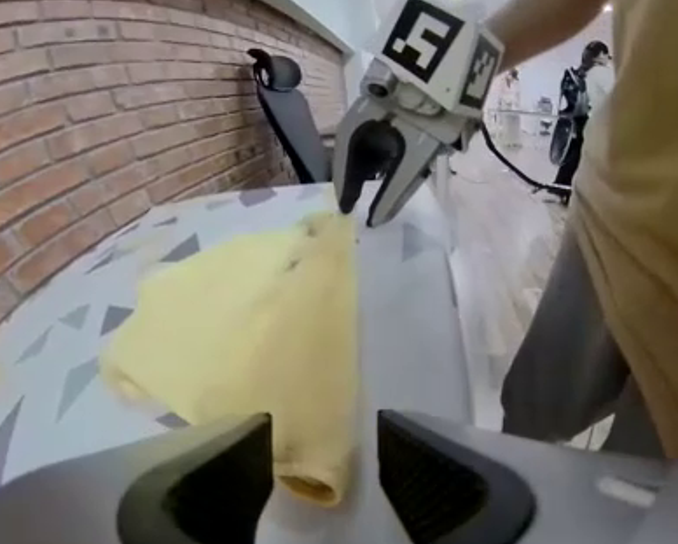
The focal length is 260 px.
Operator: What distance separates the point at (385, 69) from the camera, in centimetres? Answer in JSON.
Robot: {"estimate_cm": 18.0}
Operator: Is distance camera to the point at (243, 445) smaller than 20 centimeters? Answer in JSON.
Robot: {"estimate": true}
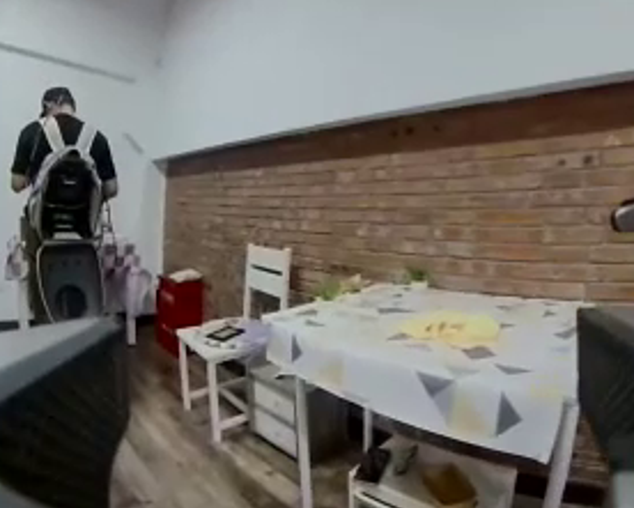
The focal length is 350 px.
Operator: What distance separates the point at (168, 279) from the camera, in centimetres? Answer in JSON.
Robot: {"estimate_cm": 239.4}
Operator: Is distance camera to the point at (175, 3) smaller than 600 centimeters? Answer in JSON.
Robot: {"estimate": true}
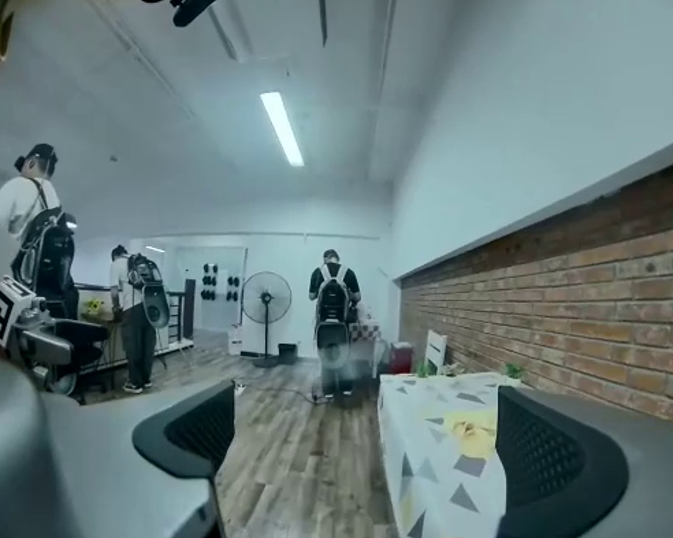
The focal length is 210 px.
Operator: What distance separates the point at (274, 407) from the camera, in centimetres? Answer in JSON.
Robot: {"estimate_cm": 165.5}
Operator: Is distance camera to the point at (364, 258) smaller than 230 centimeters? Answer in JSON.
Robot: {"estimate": false}
